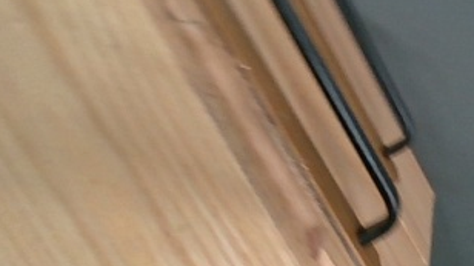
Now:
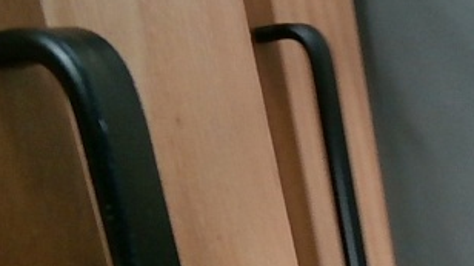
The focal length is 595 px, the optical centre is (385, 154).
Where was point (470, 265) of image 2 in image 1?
[440, 96]
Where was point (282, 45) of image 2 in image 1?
out of view
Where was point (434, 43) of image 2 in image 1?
out of view
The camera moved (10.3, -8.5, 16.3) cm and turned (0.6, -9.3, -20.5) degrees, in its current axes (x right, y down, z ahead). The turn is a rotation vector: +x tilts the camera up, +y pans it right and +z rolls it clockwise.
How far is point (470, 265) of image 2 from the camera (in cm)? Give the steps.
Same point in image 1: (440, 96)
Lens distortion: small
Corrected for the turn = (440, 96) rotated by (-0.6, 9.3, 20.5) degrees = (554, 142)
Shift in y = 142 - 265 = -123 px
Pixels from centre = 142 - 154 = -12 px
Depth = (focal length * move down - pixels from centre * move ahead) / shift = (595 * (-8.5) - (-12) * 16.3) / (-123) = (-5057.5 - (-195.6)) / (-123) = -4861.9 / (-123) = 39.5 cm
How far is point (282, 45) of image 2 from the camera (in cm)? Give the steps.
Same point in image 1: out of view, so can't triangulate
Depth ~ 28.0 cm
